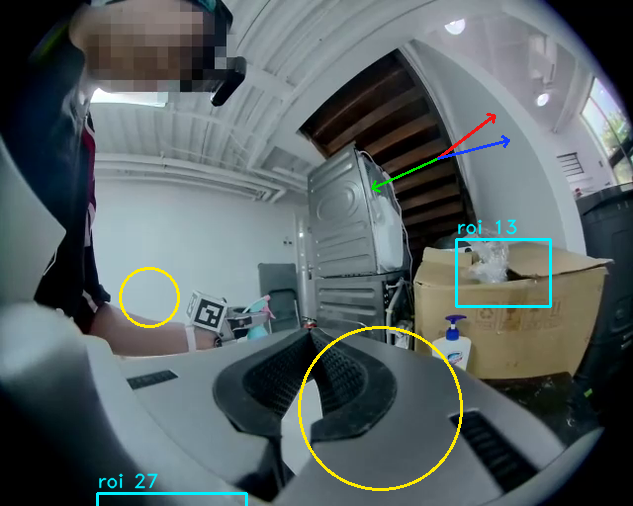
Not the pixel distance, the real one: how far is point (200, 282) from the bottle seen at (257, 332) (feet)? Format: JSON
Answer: {"answer_ft": 6.3}
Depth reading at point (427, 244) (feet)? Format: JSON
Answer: {"answer_ft": 6.6}
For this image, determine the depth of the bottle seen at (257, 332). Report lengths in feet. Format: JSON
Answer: {"answer_ft": 1.2}
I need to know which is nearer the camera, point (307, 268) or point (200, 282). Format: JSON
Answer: {"answer": "point (200, 282)"}
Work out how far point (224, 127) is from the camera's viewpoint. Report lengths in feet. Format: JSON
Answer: {"answer_ft": 4.2}
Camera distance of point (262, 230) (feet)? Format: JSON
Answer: {"answer_ft": 7.9}
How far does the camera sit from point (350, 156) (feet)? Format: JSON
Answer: {"answer_ft": 2.8}
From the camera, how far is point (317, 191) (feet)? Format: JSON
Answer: {"answer_ft": 3.5}
